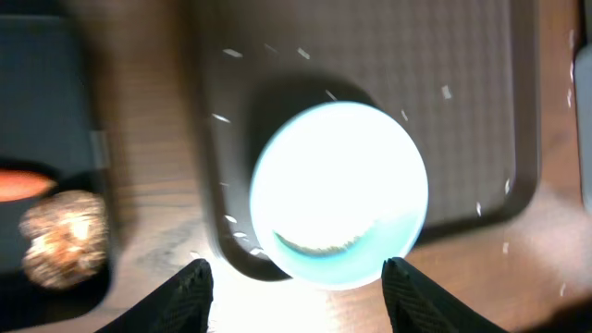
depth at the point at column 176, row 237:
21.5 cm.
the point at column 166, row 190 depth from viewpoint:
21.1 cm.
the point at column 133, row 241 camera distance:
20.8 cm.
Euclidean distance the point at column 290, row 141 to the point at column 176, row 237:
10.8 cm.
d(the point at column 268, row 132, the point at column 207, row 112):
4.5 cm.
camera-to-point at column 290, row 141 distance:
19.6 cm.
